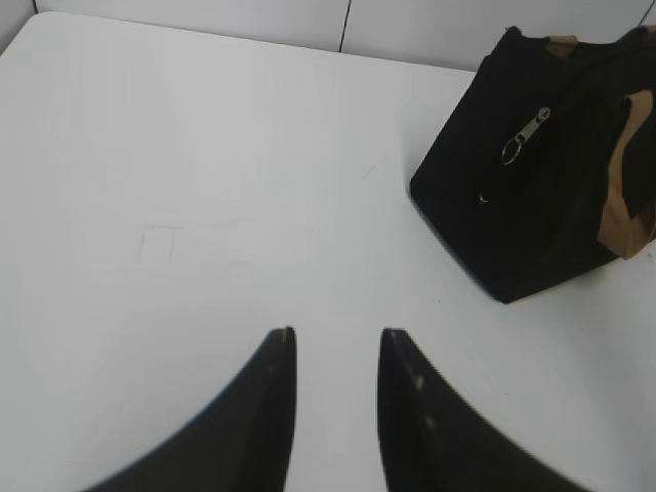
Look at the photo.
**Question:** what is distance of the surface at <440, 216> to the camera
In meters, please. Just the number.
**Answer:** 0.480

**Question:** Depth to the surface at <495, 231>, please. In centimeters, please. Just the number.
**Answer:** 42.8

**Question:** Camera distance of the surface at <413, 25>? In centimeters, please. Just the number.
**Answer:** 66.8

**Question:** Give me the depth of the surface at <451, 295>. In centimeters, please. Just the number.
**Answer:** 44.4

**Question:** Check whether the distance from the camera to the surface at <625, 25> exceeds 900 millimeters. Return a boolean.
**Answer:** false

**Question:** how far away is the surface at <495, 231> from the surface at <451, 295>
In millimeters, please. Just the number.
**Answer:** 68

